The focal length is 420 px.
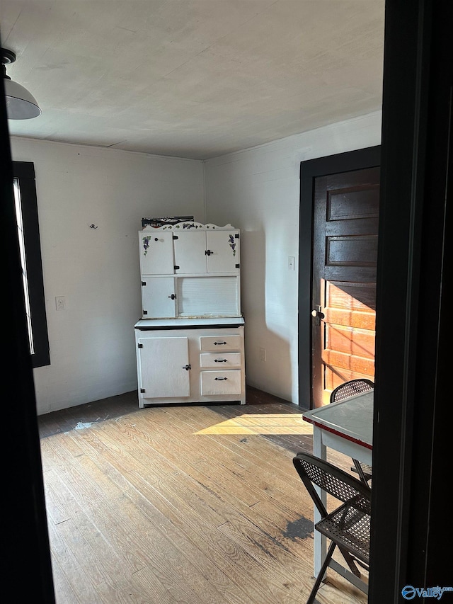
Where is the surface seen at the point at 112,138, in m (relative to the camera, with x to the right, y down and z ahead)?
(-0.95, -1.37, 3.50)

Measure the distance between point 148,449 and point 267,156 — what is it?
2686 mm

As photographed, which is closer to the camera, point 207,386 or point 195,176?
point 207,386

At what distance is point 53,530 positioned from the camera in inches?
88.7

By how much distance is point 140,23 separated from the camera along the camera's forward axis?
63.4 inches

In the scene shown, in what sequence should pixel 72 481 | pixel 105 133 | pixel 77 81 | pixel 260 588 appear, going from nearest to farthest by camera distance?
pixel 260 588 → pixel 77 81 → pixel 72 481 → pixel 105 133

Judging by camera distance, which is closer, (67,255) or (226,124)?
(226,124)

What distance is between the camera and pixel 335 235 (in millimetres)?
3260

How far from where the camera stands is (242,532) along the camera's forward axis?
2186 mm

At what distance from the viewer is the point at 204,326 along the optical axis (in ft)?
12.3

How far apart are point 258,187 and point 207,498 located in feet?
8.88

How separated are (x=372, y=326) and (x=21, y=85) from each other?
2676 millimetres

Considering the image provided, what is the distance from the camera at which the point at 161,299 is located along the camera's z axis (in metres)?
4.00

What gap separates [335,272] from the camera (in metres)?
3.30

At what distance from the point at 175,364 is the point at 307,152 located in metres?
2.13

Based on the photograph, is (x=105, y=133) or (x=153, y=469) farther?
(x=105, y=133)

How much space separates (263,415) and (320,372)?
0.61 metres

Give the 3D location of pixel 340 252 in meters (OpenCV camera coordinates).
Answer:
(0.89, -0.38, 3.24)

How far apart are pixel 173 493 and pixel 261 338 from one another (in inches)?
75.0

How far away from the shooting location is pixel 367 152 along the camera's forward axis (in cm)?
298

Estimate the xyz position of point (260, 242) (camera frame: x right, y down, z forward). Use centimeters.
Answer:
(33, -57, 400)

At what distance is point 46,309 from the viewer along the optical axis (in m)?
3.67

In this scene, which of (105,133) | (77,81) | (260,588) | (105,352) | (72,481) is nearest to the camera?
(260,588)
